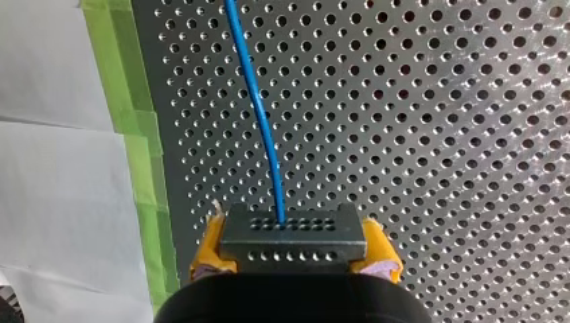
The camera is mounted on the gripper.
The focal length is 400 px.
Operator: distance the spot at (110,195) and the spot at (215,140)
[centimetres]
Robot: 15.9
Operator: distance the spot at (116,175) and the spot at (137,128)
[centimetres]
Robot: 7.1
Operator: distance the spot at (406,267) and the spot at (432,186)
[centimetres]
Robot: 9.4
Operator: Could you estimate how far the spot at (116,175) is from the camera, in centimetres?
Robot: 44.8
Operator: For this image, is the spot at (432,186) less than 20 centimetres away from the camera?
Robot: Nope
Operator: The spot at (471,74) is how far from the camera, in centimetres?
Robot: 31.9
